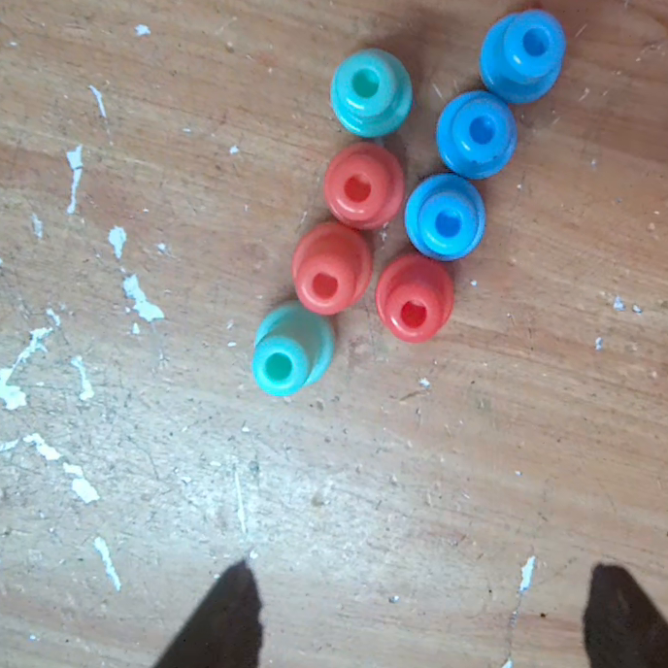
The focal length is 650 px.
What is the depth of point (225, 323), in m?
0.226
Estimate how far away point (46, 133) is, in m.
0.220
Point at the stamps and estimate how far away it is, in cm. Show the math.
Position in the image: (363, 186)
Edges: (349, 225), (381, 146)
Apparent size = √((381 - 349)² + (225 - 146)²) = 85 px
Actual size ≈ 2.3 cm
Distance = focal length · actual size / apparent size = 650 · 2.3 / 85 = 17.6 cm
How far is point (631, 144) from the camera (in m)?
0.223
